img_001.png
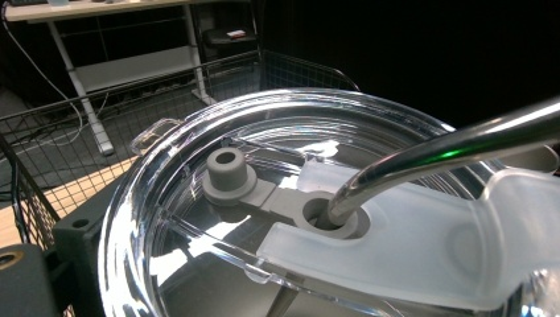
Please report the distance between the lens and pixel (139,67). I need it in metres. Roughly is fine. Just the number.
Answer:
1.9
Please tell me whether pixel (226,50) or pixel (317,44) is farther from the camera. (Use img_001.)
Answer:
pixel (226,50)
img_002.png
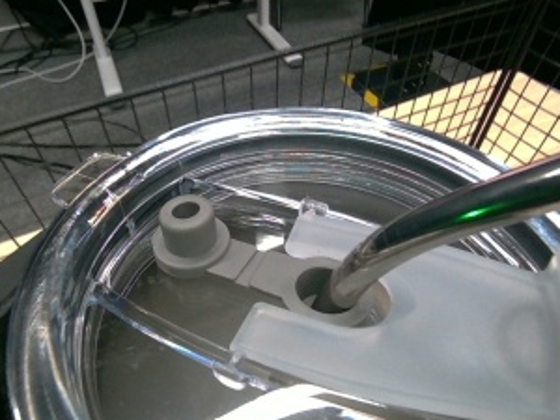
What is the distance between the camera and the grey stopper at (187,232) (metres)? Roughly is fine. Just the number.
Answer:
0.1
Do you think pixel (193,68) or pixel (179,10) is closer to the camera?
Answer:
pixel (193,68)
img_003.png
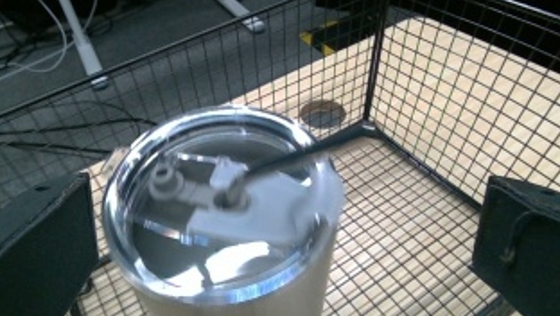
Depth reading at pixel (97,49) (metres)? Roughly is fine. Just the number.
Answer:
1.8
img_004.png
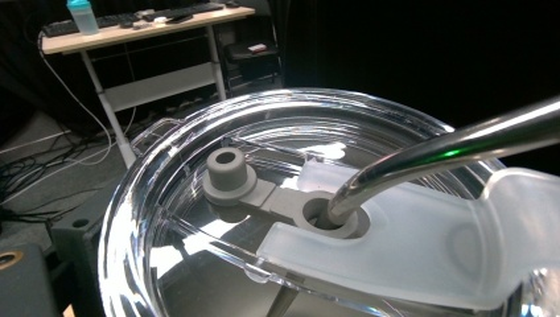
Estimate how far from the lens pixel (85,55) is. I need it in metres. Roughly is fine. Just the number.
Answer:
1.5
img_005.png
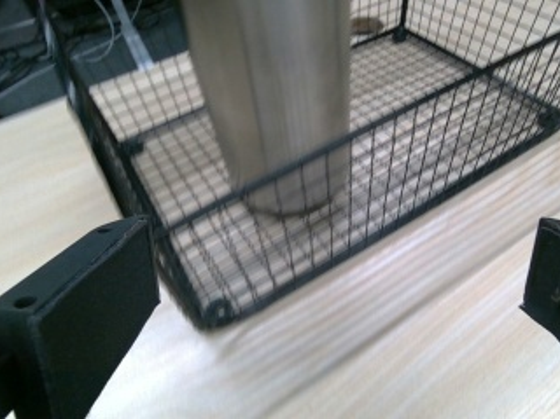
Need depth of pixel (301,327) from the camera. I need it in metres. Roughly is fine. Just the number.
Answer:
0.2
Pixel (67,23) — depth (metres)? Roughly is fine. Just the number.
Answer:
1.9
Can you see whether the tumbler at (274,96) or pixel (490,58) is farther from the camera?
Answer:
pixel (490,58)
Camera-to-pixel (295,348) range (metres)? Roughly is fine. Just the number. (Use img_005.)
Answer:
0.2
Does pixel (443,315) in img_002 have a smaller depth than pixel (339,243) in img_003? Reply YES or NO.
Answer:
YES.
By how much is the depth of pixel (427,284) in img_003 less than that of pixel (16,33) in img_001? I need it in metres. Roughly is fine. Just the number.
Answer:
1.2
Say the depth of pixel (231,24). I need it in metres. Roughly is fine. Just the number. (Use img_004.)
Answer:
2.2
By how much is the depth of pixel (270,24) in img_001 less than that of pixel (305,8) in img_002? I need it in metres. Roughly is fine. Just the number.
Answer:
0.4
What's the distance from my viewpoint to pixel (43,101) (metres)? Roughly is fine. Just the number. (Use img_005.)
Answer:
1.6
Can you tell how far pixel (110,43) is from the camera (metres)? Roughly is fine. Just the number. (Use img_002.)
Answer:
1.8
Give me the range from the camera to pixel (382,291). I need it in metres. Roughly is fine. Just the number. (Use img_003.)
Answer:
0.3
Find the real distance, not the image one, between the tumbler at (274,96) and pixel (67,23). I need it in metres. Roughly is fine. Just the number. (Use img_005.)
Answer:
2.2
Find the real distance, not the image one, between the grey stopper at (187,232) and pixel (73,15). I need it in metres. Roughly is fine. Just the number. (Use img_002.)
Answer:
2.0
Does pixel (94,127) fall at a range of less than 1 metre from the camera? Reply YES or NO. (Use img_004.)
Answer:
NO.
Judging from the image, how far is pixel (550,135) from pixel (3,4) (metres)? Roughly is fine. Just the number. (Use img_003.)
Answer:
2.1
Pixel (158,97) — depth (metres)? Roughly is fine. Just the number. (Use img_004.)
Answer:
1.9
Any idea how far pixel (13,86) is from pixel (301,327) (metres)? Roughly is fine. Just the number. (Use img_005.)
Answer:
1.9
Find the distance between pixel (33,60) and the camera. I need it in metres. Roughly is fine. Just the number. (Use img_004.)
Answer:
1.6
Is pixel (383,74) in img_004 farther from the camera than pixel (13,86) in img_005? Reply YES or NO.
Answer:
NO.
